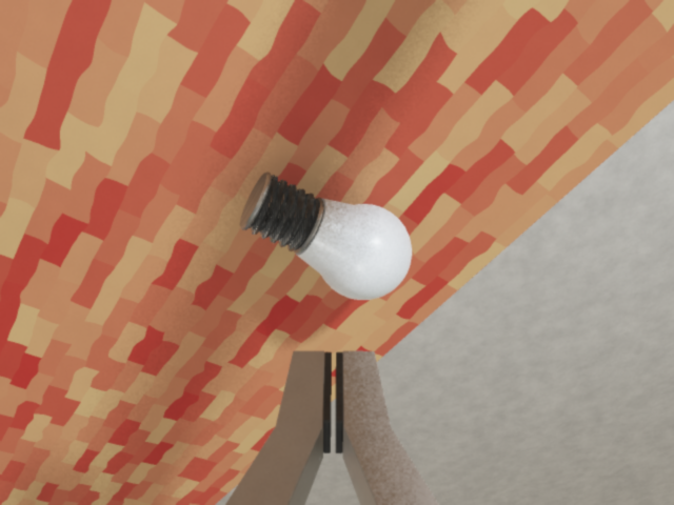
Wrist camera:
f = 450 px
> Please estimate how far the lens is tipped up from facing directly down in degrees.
38
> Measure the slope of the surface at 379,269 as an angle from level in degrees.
20
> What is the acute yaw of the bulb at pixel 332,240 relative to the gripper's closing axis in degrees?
32
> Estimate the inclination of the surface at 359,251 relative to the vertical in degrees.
51
